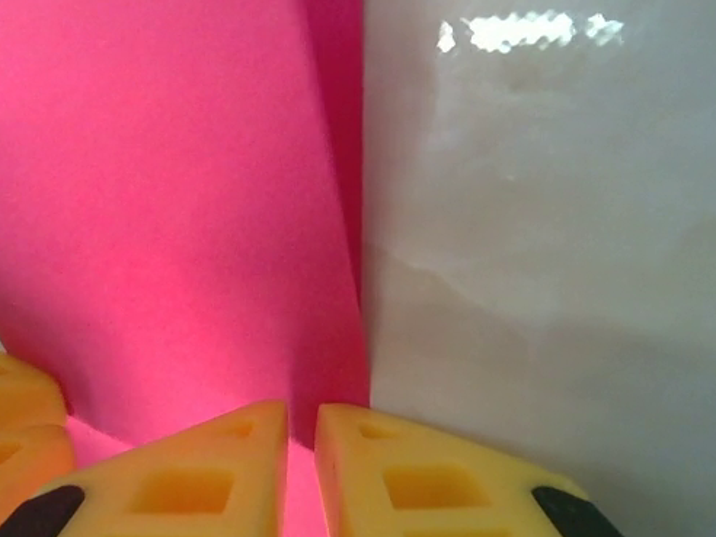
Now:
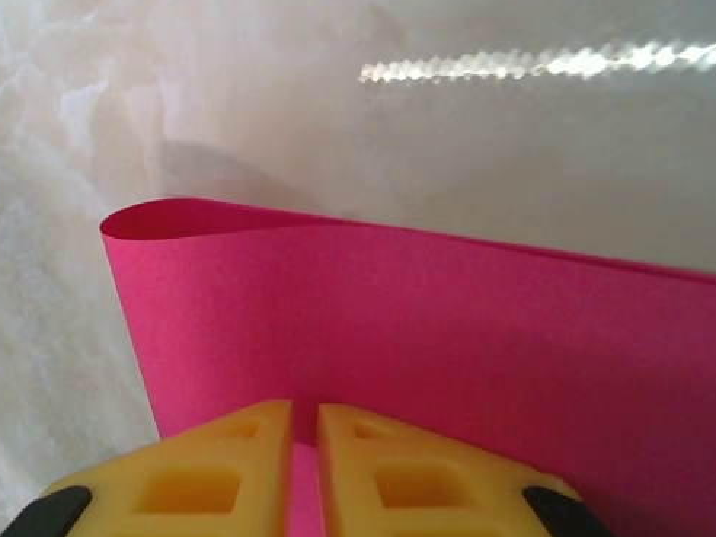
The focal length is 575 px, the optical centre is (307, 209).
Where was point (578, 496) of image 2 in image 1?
on the gripper
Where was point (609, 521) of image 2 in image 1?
on the gripper
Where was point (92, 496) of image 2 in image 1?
on the gripper
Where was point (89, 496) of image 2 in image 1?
on the gripper
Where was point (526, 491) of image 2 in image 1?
on the gripper
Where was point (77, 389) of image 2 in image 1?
out of view
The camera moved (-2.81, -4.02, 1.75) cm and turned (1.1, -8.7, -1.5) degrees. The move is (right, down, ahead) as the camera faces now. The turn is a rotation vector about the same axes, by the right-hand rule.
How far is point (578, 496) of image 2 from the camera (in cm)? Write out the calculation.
Same point in image 1: it moves with the camera, so can't triangulate
Estimated depth ≈ 6.3 cm
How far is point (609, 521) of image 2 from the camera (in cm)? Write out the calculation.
Same point in image 1: it moves with the camera, so can't triangulate
Estimated depth ≈ 6.3 cm
